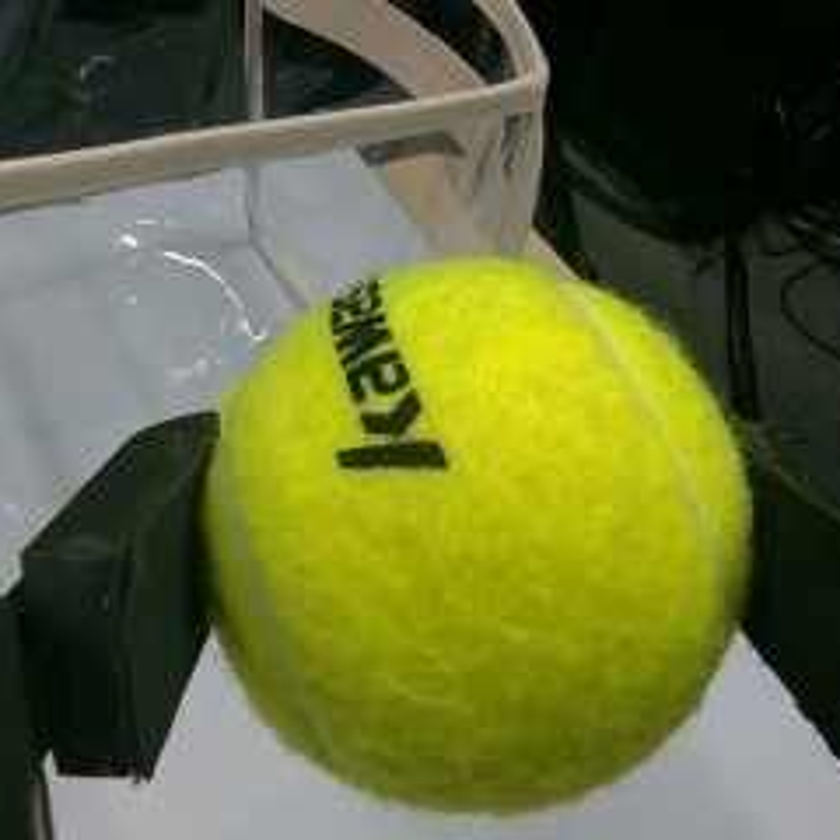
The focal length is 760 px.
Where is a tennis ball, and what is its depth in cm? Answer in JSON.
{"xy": [481, 516], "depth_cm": 6.9}
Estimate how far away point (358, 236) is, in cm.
48.1
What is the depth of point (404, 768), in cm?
7.4
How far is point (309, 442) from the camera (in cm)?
7.7
